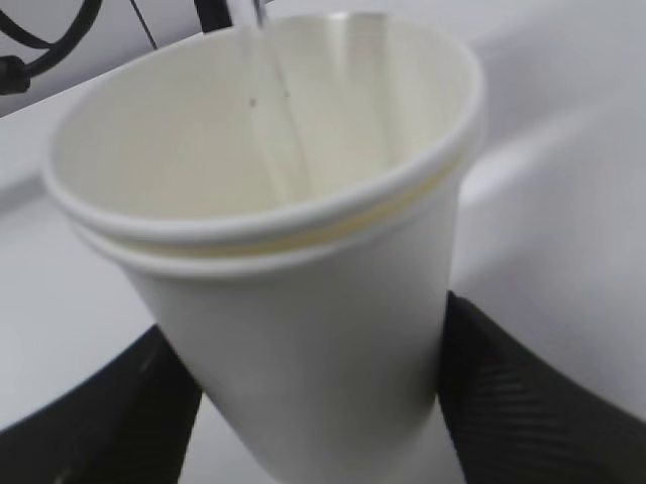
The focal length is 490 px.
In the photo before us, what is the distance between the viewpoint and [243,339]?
0.263ft

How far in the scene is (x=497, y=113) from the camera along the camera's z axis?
0.30m

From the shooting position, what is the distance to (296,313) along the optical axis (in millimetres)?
75

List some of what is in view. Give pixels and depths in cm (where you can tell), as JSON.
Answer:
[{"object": "stream", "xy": [271, 101]}, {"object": "cup", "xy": [293, 281], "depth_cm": 7.0}]

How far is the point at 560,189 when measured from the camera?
8.99 inches

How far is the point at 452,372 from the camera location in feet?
0.35

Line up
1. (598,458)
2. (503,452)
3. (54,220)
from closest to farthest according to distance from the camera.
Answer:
(598,458), (503,452), (54,220)

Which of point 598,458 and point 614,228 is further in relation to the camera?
point 614,228

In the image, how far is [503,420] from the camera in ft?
0.27

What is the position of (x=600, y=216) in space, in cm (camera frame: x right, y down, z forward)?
(11.5, -0.3, 20.8)

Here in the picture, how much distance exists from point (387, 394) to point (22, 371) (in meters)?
0.22

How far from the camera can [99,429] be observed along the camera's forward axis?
69 mm

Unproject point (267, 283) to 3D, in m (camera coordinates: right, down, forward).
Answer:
(-0.008, 0.008, 0.069)

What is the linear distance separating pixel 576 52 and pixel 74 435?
0.35 m

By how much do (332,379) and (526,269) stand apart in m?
0.13

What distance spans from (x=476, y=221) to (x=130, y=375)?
0.18 metres

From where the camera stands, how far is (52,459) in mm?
62

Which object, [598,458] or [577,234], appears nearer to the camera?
[598,458]
